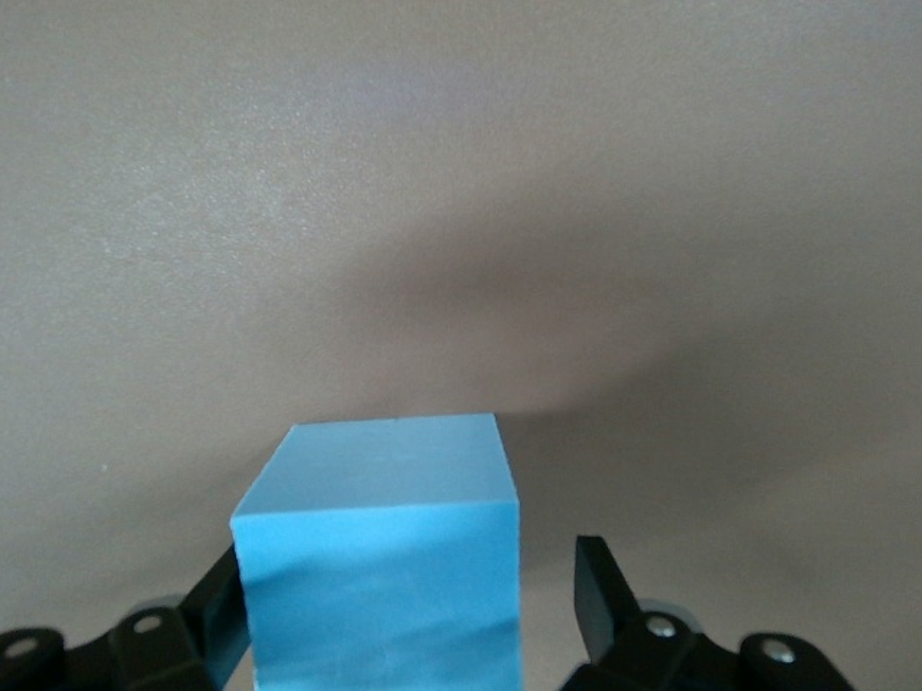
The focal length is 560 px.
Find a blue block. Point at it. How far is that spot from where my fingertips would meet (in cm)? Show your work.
Where the fingertips would meet: pixel (427, 550), depth ≈ 16.4 cm
Blue block: pixel (376, 526), depth ≈ 11.9 cm
Ahead = object depth - fingertip depth = 11.9 - 16.4 = -4.5 cm
Right of the fingertips ≈ -0.8 cm
Down from the fingertips ≈ -2.2 cm
Straight-line distance = sqrt(ahead^2 + right^2 + down^2) = sqrt((-4.5)^2 + (-0.8)^2 + (-2.2)^2) = 5.1 cm
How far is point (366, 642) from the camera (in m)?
0.123
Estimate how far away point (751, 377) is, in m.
0.177
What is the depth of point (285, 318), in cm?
16.6
